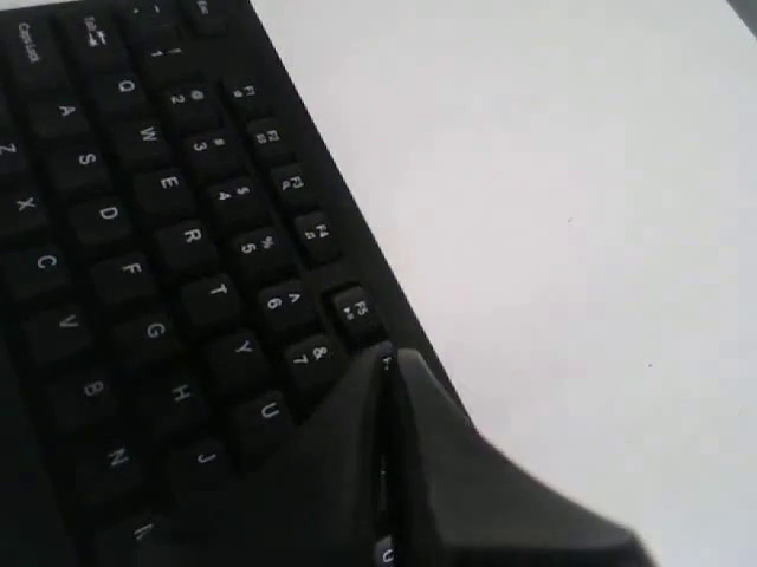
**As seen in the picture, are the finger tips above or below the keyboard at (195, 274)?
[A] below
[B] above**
[A] below

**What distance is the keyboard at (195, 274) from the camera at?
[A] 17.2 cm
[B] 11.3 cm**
[A] 17.2 cm

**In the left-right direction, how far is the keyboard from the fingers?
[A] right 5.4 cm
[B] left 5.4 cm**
[B] left 5.4 cm

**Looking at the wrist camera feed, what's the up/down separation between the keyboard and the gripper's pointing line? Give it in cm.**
up 0.9 cm

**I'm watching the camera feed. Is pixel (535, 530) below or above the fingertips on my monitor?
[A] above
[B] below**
[B] below

